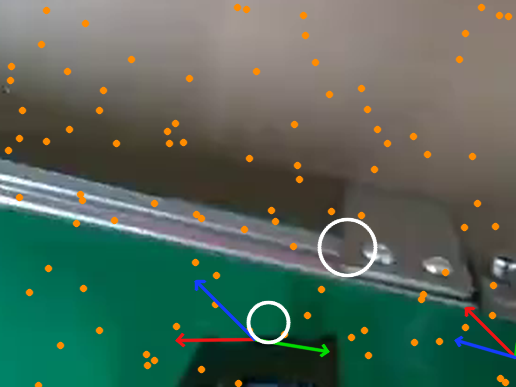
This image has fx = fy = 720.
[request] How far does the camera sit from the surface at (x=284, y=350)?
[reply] 14 centimetres.
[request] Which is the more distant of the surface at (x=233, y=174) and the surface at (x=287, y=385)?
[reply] The surface at (x=233, y=174).
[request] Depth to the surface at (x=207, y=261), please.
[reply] 18 centimetres.
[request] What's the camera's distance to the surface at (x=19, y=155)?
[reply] 25 centimetres.
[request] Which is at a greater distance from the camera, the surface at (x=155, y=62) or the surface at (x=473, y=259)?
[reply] The surface at (x=155, y=62).
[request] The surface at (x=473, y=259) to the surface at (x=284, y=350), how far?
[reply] 7 centimetres.
